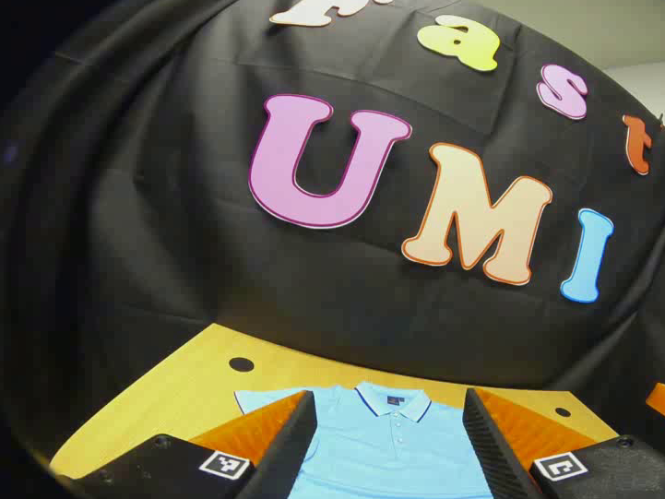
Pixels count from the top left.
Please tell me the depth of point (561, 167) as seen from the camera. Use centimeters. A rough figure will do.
52 cm
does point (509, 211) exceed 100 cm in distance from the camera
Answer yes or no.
no
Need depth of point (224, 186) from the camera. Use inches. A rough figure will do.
24 in
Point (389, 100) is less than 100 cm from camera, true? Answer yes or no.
yes
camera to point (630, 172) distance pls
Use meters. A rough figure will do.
0.48 m
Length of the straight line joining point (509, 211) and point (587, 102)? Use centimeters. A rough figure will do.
51 cm
